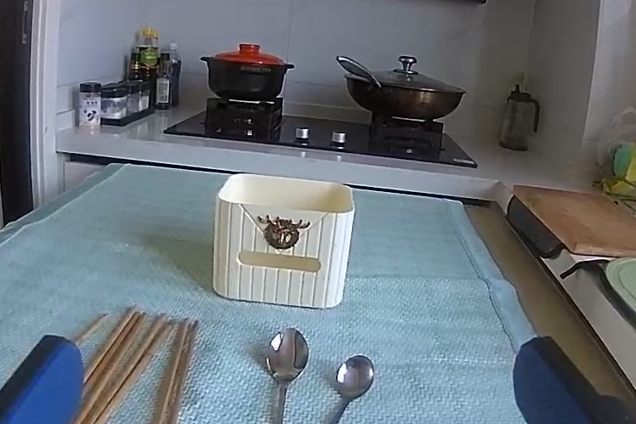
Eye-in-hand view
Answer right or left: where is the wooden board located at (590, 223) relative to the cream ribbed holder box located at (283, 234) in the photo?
right
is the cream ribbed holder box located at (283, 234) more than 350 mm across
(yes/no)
no
